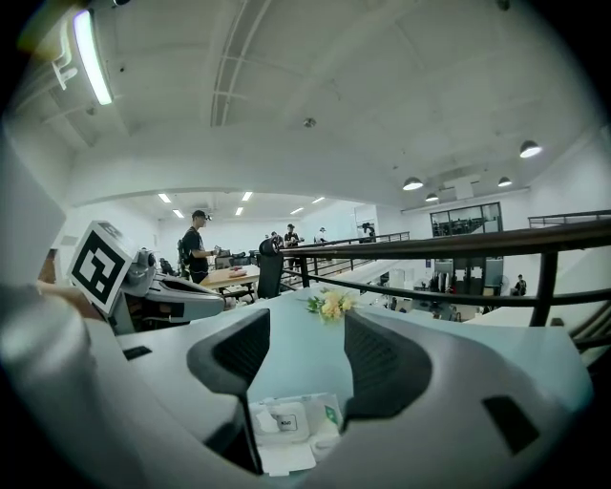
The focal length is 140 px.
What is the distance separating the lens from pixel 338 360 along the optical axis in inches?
11.61

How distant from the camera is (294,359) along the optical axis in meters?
0.316

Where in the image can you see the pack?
[284, 427]

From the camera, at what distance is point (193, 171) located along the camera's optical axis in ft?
5.991

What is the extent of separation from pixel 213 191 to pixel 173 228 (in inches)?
149.25

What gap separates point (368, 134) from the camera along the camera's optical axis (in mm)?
2705

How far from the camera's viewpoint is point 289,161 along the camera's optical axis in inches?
107.14

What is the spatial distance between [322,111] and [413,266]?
21.955 feet

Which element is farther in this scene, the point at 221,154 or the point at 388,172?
the point at 388,172

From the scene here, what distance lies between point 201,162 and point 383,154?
4225 mm

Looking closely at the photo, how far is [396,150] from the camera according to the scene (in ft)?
10.191

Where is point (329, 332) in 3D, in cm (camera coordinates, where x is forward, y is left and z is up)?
(42.4, -7.4, -30.1)

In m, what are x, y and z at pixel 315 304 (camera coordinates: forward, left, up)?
(0.584, -0.035, -0.268)

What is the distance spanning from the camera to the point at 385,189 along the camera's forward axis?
14.997ft

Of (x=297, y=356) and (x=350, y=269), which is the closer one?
(x=297, y=356)

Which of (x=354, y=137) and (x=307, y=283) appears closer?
(x=307, y=283)

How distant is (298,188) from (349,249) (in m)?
2.485

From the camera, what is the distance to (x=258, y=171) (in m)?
2.430
